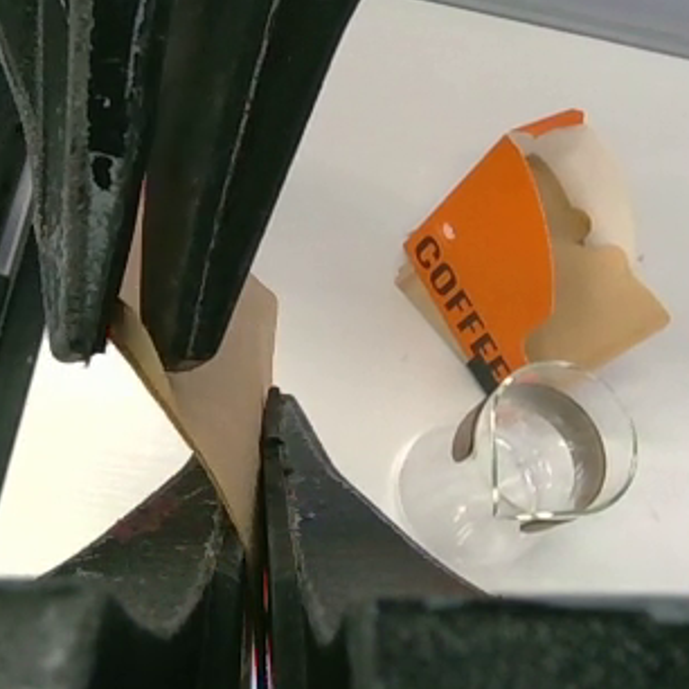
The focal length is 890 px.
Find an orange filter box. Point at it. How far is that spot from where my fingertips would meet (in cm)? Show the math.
Where the fingertips would meet: pixel (263, 415), depth: about 14.9 cm
Orange filter box: pixel (519, 271), depth: about 48.5 cm
Ahead = object depth - fingertip depth = 48.5 - 14.9 = 33.6 cm
Right of the fingertips: about 13.2 cm
Down from the fingertips: about -3.4 cm
Distance = sqrt(ahead^2 + right^2 + down^2) = sqrt(33.6^2 + 13.2^2 + (-3.4)^2) = 36.3 cm
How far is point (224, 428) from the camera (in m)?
0.108
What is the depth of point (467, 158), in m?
0.622
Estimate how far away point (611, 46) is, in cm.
68.9
